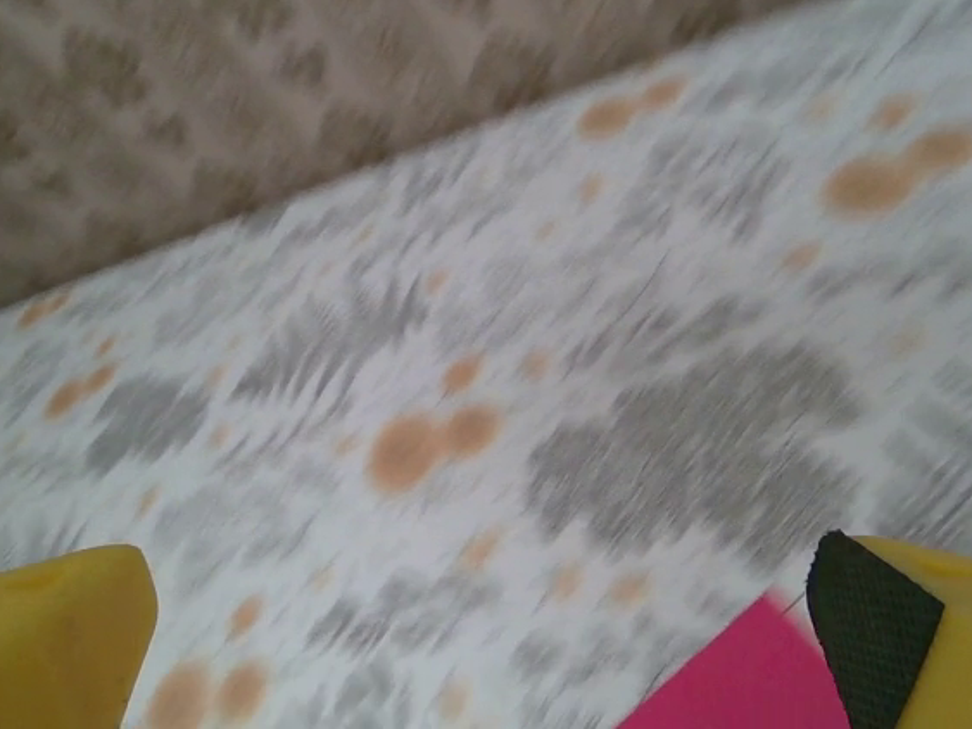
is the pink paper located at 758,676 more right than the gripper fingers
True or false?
True.
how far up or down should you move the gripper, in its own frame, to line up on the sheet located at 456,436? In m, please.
down by 0.145
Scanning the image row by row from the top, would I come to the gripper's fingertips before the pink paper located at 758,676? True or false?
True.
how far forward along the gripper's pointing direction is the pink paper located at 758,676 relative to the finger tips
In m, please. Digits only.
0.096
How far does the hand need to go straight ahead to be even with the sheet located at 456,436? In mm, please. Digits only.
237
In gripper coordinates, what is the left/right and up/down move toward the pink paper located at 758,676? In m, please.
right by 0.103 and down by 0.153
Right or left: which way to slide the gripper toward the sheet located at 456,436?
left
